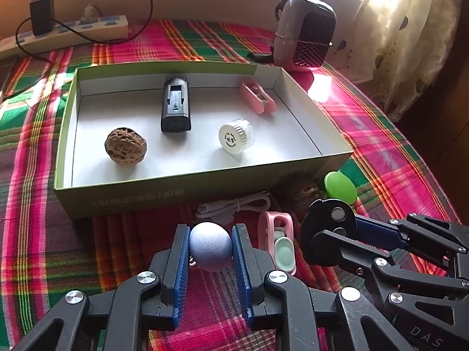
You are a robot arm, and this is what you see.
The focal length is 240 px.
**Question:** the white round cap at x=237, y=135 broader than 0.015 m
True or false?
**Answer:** true

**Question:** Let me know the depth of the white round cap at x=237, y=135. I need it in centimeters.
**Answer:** The white round cap at x=237, y=135 sits about 19.0 cm away.

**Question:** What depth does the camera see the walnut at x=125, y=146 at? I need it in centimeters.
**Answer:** Looks like 15.8 cm.

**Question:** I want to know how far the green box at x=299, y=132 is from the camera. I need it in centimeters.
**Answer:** Depth: 25.1 cm.

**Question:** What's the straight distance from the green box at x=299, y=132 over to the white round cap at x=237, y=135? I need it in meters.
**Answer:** Close to 0.100 m.

